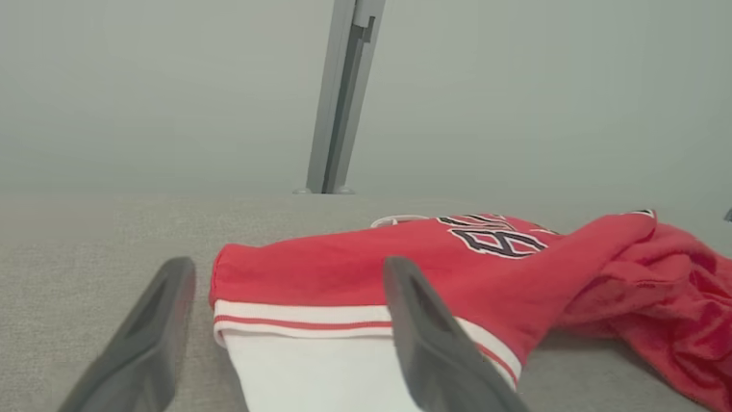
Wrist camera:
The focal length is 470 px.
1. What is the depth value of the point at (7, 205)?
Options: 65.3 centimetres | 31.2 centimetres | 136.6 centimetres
31.2 centimetres
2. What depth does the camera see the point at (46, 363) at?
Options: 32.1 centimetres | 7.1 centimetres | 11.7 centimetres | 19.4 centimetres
19.4 centimetres
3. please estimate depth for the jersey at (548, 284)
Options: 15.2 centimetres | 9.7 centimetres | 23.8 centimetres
23.8 centimetres
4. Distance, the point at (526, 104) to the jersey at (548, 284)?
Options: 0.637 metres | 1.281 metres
0.637 metres
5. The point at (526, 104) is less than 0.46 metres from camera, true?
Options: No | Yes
No
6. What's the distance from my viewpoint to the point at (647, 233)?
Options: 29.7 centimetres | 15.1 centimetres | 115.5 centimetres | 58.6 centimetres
29.7 centimetres
